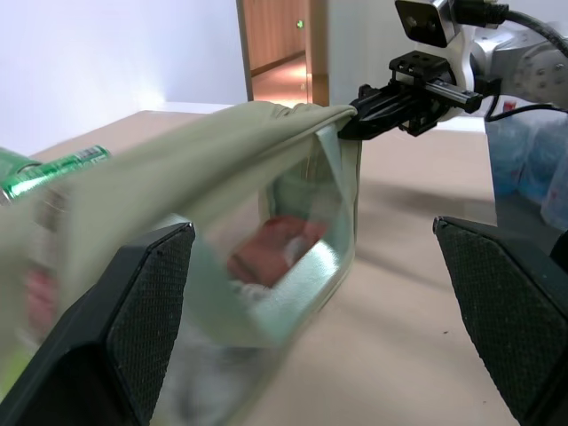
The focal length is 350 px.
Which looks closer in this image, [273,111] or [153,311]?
[153,311]

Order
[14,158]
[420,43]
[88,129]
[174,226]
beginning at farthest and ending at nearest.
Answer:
[88,129]
[14,158]
[420,43]
[174,226]

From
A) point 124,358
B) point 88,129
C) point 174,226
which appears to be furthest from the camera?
point 88,129

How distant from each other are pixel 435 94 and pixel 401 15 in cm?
7.3

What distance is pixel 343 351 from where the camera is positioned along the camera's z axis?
24.2 centimetres

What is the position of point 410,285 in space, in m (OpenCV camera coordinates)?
(0.103, 0.060, 0.291)

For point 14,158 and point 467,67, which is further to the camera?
point 14,158

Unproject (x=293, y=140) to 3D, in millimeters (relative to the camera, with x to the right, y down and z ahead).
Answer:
(4, -45, 218)

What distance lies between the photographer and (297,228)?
0.282 m

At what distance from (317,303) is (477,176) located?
30.6 cm

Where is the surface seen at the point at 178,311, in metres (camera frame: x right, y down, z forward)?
(-0.028, 0.025, 0.090)

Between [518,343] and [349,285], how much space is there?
0.762 ft

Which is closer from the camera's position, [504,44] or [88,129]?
[504,44]

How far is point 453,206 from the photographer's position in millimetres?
385

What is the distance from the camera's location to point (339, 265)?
27.8cm

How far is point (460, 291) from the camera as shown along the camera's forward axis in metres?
0.088

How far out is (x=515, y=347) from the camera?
6.7 centimetres

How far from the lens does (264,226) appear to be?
29.4 cm

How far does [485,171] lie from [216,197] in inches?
15.88

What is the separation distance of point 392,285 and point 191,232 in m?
0.229

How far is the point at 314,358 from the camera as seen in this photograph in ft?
0.782

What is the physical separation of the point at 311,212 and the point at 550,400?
22.2 centimetres

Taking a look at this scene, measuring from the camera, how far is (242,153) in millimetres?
188
